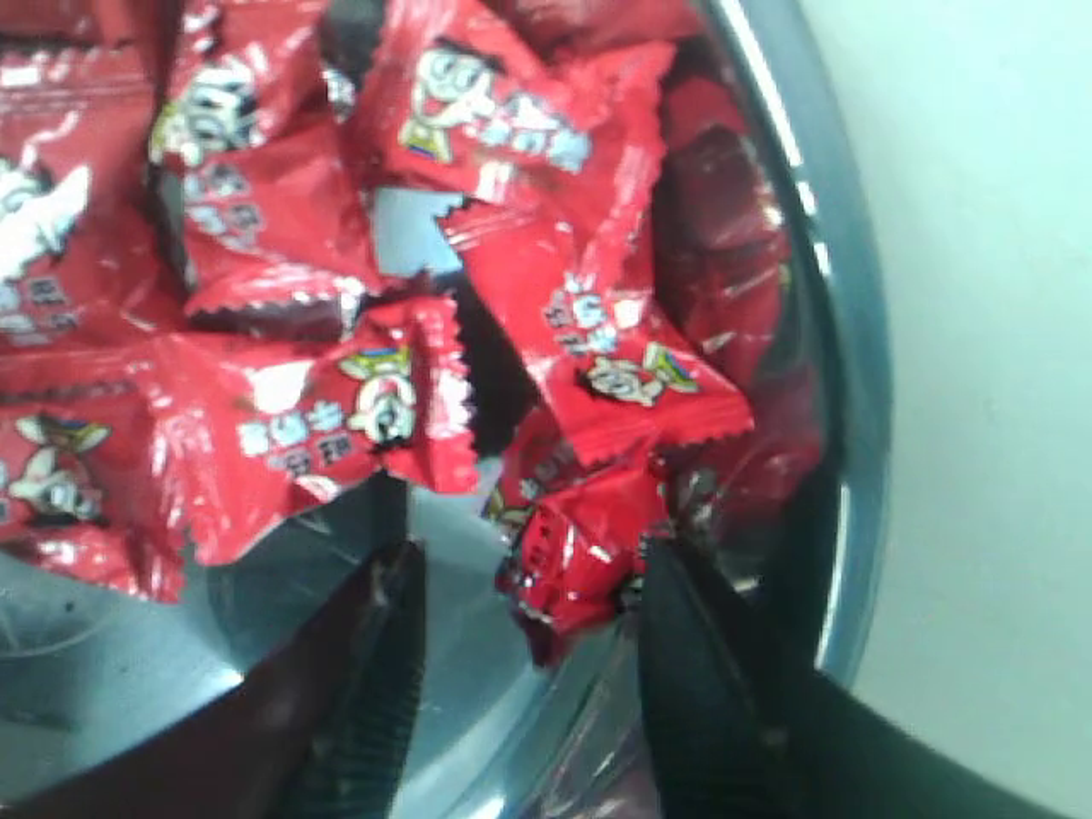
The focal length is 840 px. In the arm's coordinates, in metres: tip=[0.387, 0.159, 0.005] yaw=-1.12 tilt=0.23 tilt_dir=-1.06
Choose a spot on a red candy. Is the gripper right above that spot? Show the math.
Red candy: pixel (86, 277)
Where the gripper would land: (531, 578)
Offset right in the image ≈ -0.053 m
Offset up in the image ≈ 0.046 m
Image right, in the arm's axes = (cos(yaw), sin(yaw)) = (cos(-1.12), sin(-1.12)) = (0.436, -0.900)
Image up, in the arm's axes = (-sin(yaw), cos(yaw)) = (0.900, 0.436)
Move = offset right × image right + offset up × image up = -0.053 × (0.436, -0.900) + 0.046 × (0.900, 0.436) = (0.018, 0.068) m
New position = tip + move = (0.387, 0.159) + (0.018, 0.068) = (0.405, 0.227) m
Distance to move = √(0.018² + 0.068²) = 0.070 m
Lined up (within 0.02 m)? 0.070 ≥ 0.02, so no
